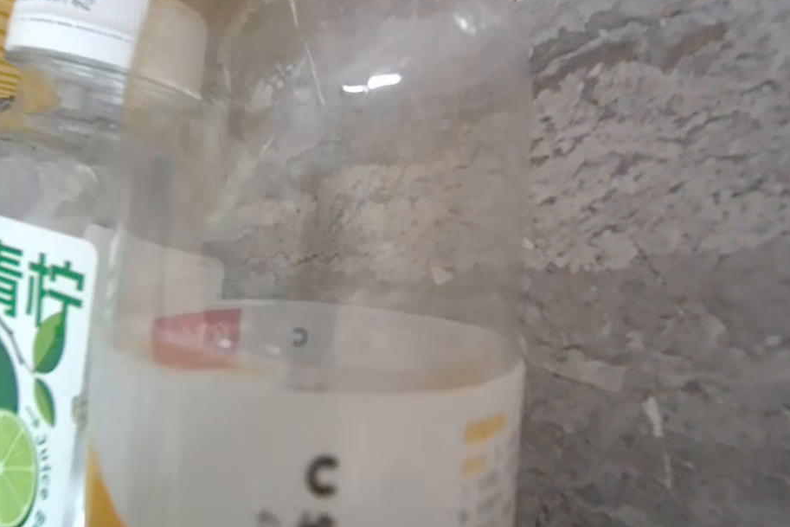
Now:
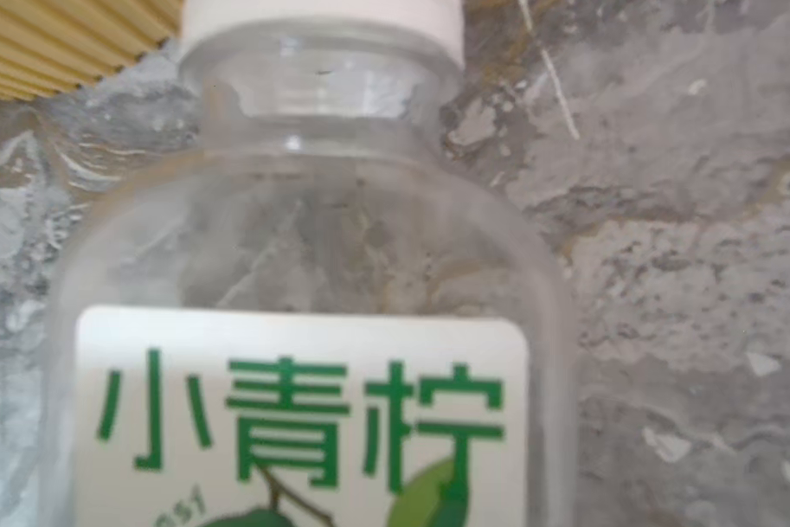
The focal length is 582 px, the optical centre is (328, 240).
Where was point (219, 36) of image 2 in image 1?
[17, 54]
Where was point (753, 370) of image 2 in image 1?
[437, 281]
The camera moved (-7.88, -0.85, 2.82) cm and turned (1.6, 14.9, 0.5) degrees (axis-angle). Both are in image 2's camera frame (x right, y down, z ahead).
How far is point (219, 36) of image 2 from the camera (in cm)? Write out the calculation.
In image 1: (17, 54)
Lens distortion: small, but non-square pixels can throw off triangulation
Depth by eye ≈ 7.1 cm
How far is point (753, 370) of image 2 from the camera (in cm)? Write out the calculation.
In image 1: (437, 281)
Lens distortion: small
Corrected for the turn = (437, 281) rotated by (-1.6, -14.9, -0.5) degrees = (285, 296)
Disparity in x = 285 - 753 = -468 px
Pixels from centre = 285 - 328 = -43 px
Depth = (focal length × move right - pixels from centre × move ahead) / disparity = (582 × (-7.88) - (-43) × 2.82) / (-468) = (-4586.16 - (-121.26)) / (-468) = -4464.9 / (-468) = 9.5 cm
